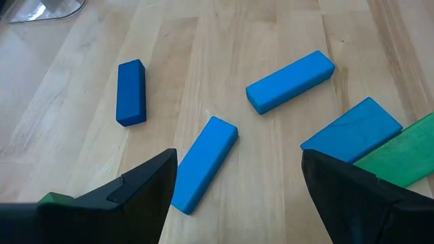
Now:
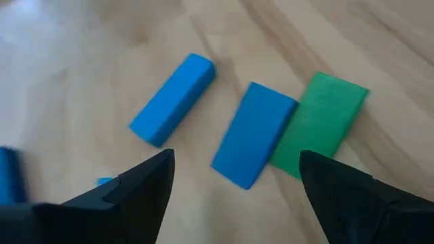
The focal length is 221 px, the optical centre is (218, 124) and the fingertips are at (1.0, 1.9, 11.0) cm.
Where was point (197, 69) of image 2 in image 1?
[319, 66]
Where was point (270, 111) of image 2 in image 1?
[374, 128]
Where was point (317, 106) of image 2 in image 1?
[419, 141]
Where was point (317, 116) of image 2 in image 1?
[415, 149]
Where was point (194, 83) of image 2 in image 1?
[312, 77]
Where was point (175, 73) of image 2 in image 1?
[298, 62]
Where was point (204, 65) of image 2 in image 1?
[326, 65]
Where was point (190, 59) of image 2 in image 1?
[314, 55]
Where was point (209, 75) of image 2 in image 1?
[327, 76]
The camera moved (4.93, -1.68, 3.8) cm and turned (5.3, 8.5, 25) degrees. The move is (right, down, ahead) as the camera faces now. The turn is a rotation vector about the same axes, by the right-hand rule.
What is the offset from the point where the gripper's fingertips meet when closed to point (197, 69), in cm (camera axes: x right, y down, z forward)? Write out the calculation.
In image 1: (319, 66)
Lens distortion: small
Without the rotation = (319, 66) rotated by (-5.3, -8.5, -25) degrees = (254, 61)
Parallax in x = 254 - 197 = 57 px
Pixels from centre = 254 - 218 = 36 px
Depth = (focal length * move right - pixels from centre * move ahead) / parallax = (221 * 4.93 - 36 * 3.8) / 57 = (1089.53 - 136.8) / 57 = 952.73 / 57 = 16.7 cm
Right of the camera = (x - centre x) * depth / focal length = (197 - 218) * 16.7 / 221 = -1.6 cm
Down from the camera = (y - centre y) * depth / focal length = (69 - 124) * 16.7 / 221 = -4.2 cm
Offset = (right, down, depth) - fingertips = (-1.6, -4.2, 16.7) - (1.0, 1.9, 11.0) = (-2.6, -6.1, 5.7) cm
Between the fingers? no
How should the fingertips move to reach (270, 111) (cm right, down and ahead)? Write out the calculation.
In image 1: (374, 128)
Lens distortion: small
Without the rotation = (374, 128) rotated by (-5.3, -8.5, -25) degrees = (322, 93)
Parallax in x = 322 - 270 = 52 px
Pixels from centre = 322 - 218 = 104 px
Depth = (focal length * move right - pixels from centre * move ahead) / parallax = (221 * 4.93 - 104 * 3.8) / 52 = (1089.53 - 395.2) / 52 = 694.33 / 52 = 13.4 cm
Right of the camera = (x - centre x) * depth / focal length = (270 - 218) * 13.4 / 221 = 3.2 cm
Down from the camera = (y - centre y) * depth / focal length = (111 - 124) * 13.4 / 221 = -0.8 cm
Offset = (right, down, depth) - fingertips = (3.2, -0.8, 13.4) - (1.0, 1.9, 11.0) = (2.2, -2.7, 2.4) cm
Between the fingers? no
